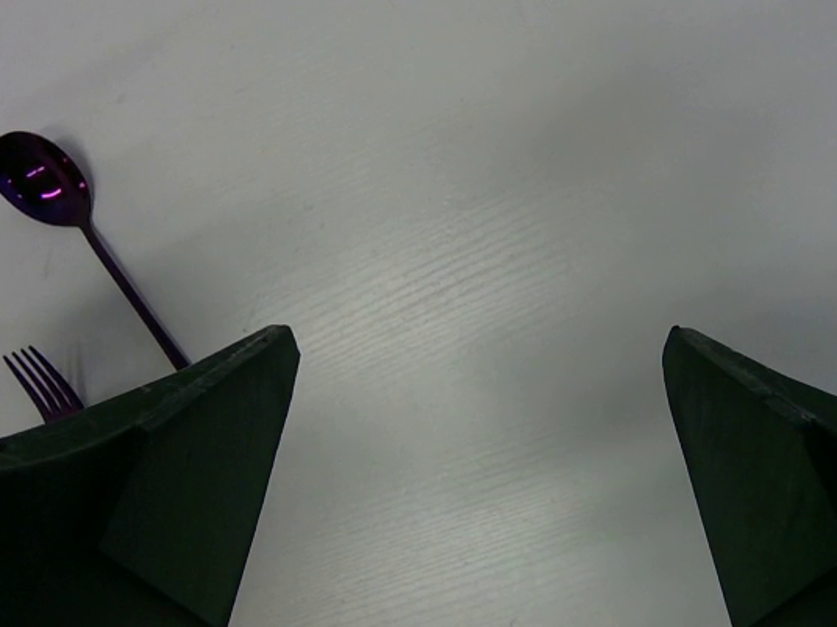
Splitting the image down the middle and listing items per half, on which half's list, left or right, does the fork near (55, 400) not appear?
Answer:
right
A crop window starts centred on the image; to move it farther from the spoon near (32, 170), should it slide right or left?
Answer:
right
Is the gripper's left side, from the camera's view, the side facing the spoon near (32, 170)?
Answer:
yes
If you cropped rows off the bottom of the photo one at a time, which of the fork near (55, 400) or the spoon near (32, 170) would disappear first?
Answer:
the fork
